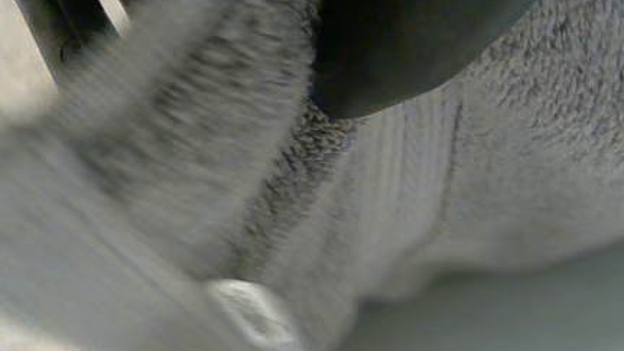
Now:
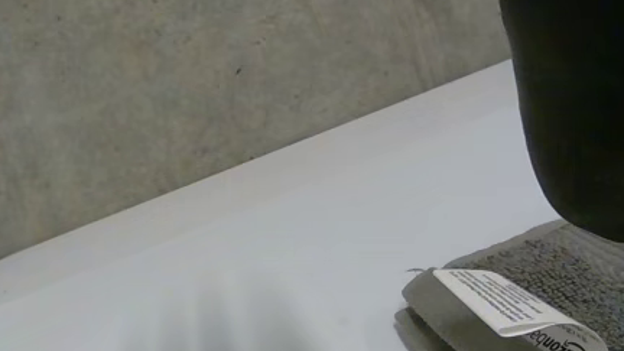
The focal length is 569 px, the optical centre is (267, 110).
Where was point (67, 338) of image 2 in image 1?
out of view
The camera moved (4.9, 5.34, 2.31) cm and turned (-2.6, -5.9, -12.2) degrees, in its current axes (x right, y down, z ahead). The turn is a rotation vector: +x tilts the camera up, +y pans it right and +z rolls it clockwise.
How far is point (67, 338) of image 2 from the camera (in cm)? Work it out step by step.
Same point in image 1: out of view, so can't triangulate
Depth by eye ≈ 35.8 cm
